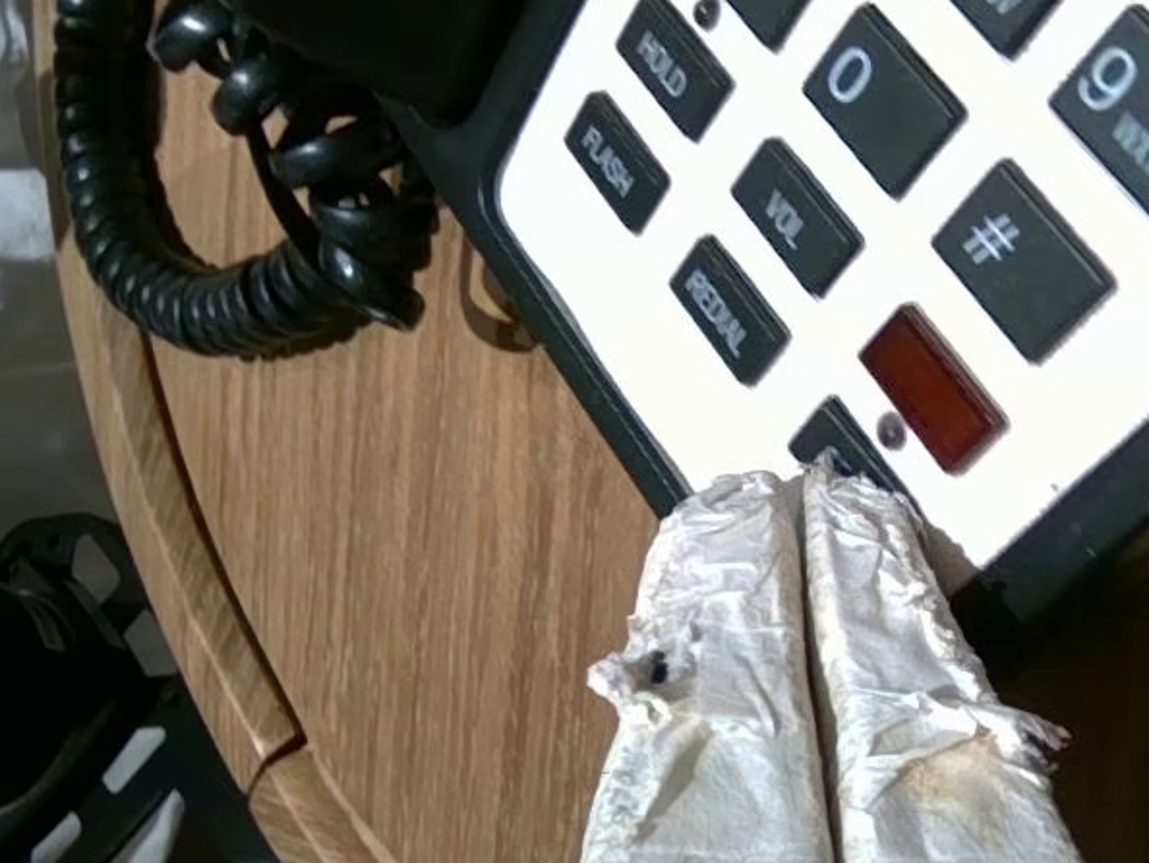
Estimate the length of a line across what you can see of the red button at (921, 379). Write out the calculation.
Real size ≈ 1.4 cm
Edge pixels: (880, 329), (978, 449)
Size in pixels = sqrt((978 - 880)^2 + (449 - 329)^2) = 155 px
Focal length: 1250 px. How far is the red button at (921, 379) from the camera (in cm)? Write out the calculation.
Distance = focal length * real size / size in pixels = 1250 * 1.4 / 155 = 11.3 cm
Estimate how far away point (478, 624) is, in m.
0.199
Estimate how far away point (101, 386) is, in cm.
25.0
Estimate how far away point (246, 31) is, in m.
0.151
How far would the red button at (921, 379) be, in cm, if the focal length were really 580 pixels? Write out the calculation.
Distance = focal length * real size / size in pixels = 580 * 1.4 / 155 = 5.2 cm
